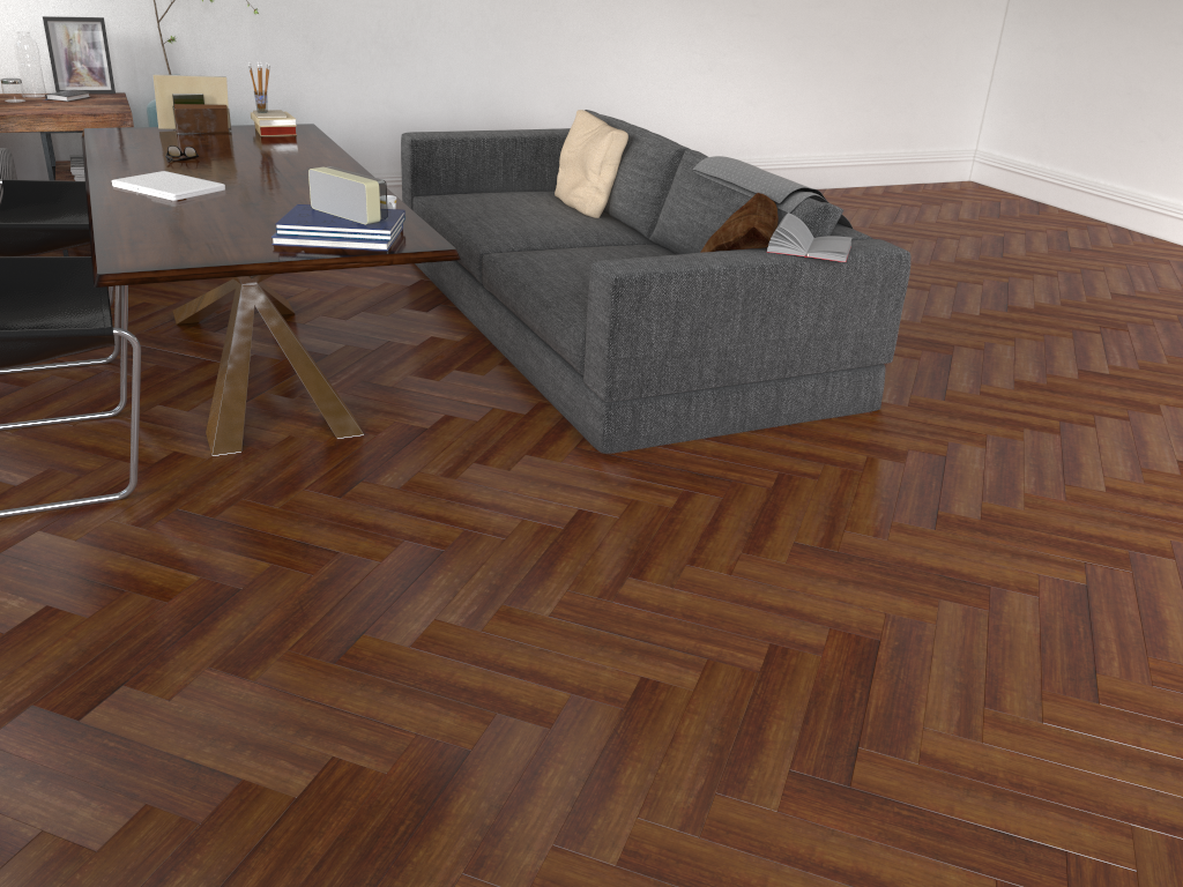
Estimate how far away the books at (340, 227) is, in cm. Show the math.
Endpoints: (277, 234), (403, 223)
Actual span ≈ 39.4 cm
Span in the image = √((403 - 277)² + (234 - 223)²) = 126 px
Focal length ≈ 1020 px
Distance from the camera = focal length · actual span / span in the image = 1020 · 39.4 / 126 = 319.0 cm
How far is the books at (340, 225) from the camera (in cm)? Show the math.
Endpoints: (282, 217), (402, 222)
Actual span ≈ 37.5 cm
Span in the image = √((402 - 282)² + (222 - 217)²) = 120 px
Distance from the camera = focal length · actual span / span in the image = 1020 · 37.5 / 120 = 318.8 cm
